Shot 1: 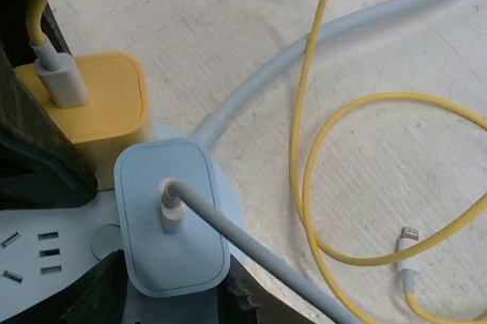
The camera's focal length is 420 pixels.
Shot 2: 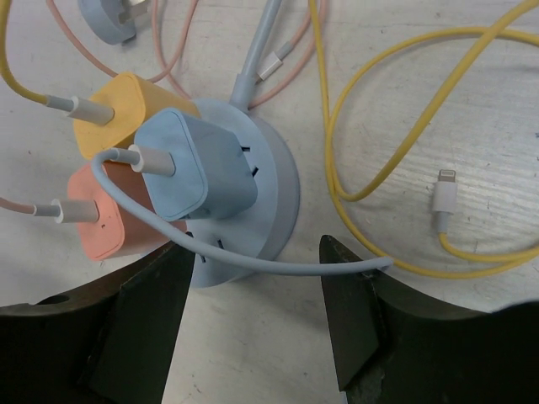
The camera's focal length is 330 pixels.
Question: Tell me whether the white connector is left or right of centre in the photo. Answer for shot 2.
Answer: right

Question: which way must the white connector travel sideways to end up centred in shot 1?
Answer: right

